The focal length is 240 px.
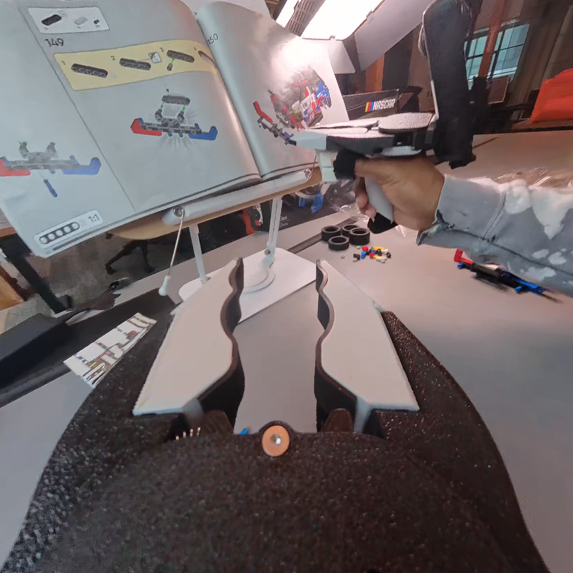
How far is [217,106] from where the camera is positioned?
26.7 centimetres

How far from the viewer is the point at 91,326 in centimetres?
37.8

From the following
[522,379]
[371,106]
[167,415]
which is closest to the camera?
[167,415]

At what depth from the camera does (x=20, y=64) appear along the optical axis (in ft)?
0.646

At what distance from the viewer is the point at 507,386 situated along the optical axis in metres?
0.226

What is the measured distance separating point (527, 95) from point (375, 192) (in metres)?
6.506

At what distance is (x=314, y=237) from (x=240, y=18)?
1.184ft

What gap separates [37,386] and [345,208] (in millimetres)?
666

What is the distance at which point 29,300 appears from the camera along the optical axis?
1.874 m

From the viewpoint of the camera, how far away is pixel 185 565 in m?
0.037

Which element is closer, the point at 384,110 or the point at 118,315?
the point at 118,315

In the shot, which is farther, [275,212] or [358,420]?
[275,212]

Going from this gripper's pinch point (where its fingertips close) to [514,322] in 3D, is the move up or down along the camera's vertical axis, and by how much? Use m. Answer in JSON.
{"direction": "down", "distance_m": 0.057}

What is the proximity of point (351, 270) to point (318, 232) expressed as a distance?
0.189 m

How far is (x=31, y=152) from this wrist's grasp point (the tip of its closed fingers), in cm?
24.2

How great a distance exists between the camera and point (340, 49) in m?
0.549

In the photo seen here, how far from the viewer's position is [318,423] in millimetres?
217

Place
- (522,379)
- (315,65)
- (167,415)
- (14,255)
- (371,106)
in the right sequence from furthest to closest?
(14,255) → (371,106) → (315,65) → (522,379) → (167,415)

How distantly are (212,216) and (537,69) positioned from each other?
7182 millimetres

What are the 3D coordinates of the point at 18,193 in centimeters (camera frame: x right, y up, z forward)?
(-22.7, 7.9, 20.3)

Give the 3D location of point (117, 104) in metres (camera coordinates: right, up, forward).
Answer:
(-0.160, 0.172, 0.227)

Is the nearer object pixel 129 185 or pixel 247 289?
pixel 129 185

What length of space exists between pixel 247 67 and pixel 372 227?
0.250m

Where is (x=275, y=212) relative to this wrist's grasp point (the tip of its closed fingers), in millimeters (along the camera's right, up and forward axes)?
(-18, 112, 254)

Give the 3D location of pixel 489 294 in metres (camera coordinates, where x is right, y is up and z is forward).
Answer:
(0.279, -0.011, 0.330)

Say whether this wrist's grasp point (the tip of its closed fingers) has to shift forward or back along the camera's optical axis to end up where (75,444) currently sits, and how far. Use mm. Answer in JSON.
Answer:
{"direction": "back", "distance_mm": 98}

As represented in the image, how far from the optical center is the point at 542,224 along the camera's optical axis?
8.52 inches
